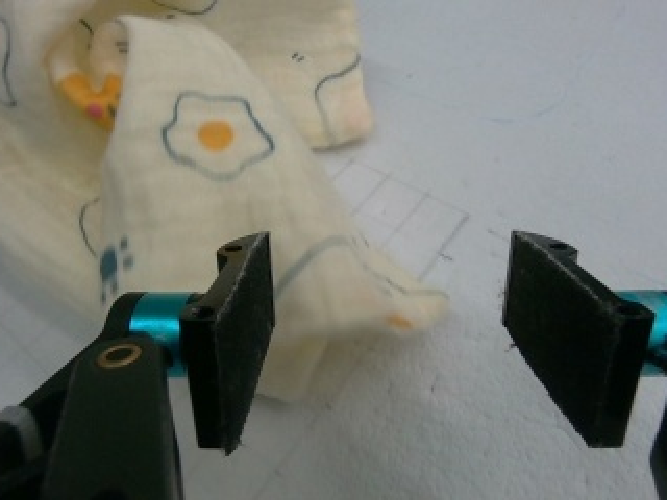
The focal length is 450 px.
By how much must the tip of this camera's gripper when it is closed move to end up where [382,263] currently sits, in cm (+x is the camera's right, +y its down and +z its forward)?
(0.7, -0.1, 5.5)

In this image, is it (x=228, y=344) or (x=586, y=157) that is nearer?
(x=228, y=344)

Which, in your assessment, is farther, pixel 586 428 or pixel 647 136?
pixel 647 136

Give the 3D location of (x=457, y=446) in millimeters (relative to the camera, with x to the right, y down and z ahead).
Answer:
(37, 58, 132)

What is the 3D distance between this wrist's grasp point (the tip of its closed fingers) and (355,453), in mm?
58

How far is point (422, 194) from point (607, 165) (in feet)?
0.278

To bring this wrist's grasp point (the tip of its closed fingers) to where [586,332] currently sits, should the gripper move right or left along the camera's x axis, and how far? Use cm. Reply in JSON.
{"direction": "right", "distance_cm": 3.1}

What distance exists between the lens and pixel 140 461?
4.8cm

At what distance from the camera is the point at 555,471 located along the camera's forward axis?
126 mm

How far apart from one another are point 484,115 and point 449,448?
0.521ft

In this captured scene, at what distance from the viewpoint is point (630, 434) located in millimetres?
131

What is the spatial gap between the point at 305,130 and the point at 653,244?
15.1 cm

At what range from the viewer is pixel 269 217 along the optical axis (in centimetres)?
11.7

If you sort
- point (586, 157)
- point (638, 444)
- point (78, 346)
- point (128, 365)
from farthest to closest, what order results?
point (586, 157)
point (78, 346)
point (638, 444)
point (128, 365)

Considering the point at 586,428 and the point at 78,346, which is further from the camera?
the point at 78,346

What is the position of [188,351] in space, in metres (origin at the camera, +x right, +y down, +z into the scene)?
(-0.021, 0.015, 0.067)

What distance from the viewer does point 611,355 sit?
0.224 ft

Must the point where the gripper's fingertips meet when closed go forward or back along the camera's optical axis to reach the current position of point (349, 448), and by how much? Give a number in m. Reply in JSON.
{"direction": "forward", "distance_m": 0.022}

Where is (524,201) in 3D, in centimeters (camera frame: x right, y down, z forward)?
(8.0, -2.0, 18.7)

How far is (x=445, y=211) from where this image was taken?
0.186 m

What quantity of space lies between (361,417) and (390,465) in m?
0.016

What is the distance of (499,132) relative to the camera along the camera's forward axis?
214mm

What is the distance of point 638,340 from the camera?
67mm

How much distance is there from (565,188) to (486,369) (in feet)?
0.305

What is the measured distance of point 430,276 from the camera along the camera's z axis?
16.8 centimetres

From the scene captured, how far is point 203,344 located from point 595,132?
0.214 metres

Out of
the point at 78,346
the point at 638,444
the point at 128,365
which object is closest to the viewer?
the point at 128,365
